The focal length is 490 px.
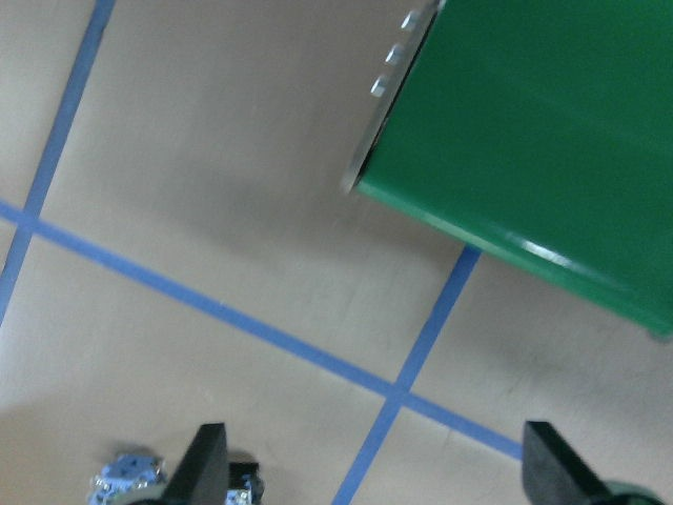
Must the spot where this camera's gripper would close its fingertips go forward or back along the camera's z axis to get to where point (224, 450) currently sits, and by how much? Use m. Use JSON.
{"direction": "back", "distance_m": 0.019}

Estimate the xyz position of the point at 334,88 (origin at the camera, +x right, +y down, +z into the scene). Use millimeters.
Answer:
(-3, -88, 263)

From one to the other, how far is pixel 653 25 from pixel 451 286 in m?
0.151

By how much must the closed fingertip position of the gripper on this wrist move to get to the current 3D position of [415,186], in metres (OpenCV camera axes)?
(0.019, -0.085, 0.039)

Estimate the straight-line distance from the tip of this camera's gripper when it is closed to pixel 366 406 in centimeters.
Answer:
13.3

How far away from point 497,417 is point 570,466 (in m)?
0.177

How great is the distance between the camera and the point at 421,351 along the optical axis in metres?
0.282

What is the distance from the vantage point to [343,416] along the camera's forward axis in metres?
0.291

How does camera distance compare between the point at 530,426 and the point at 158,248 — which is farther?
the point at 158,248

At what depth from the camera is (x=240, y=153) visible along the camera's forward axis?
0.271 meters

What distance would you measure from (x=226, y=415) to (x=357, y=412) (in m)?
0.079

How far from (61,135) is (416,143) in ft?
0.674

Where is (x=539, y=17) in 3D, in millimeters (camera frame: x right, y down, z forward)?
(76, -90, 186)

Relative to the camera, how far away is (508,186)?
0.197 meters

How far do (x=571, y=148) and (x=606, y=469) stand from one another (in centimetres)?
20.6

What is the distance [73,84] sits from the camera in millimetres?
269

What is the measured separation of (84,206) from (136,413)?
129 millimetres

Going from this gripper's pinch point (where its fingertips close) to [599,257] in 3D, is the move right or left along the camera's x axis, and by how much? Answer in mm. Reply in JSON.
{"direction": "right", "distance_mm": 94}

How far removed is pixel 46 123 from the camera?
27.3cm

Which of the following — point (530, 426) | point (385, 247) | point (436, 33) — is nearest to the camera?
point (530, 426)

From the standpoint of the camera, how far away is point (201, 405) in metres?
0.295

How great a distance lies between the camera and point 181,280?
284 mm

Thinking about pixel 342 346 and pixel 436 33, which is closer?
pixel 436 33

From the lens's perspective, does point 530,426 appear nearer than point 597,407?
Yes

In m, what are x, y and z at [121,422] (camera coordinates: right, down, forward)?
(-0.135, 0.105, 0.299)

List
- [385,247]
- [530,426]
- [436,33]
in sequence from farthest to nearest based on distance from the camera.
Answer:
[385,247] → [436,33] → [530,426]

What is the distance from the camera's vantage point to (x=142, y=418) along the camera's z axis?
298 millimetres
